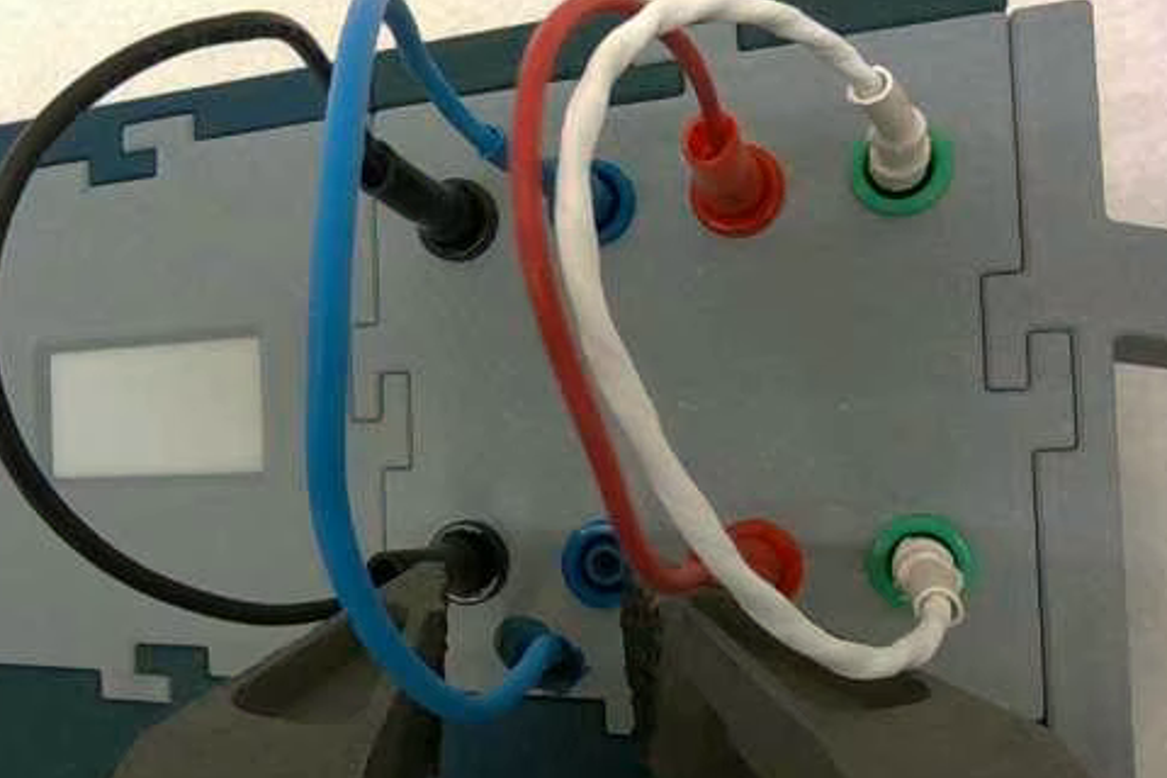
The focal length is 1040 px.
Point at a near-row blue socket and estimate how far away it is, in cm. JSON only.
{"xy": [594, 589], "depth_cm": 16.2}
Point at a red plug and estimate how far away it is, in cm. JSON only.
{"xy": [737, 176], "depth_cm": 13.8}
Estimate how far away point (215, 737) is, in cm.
8.3
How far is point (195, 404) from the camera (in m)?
0.19
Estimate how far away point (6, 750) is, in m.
0.20
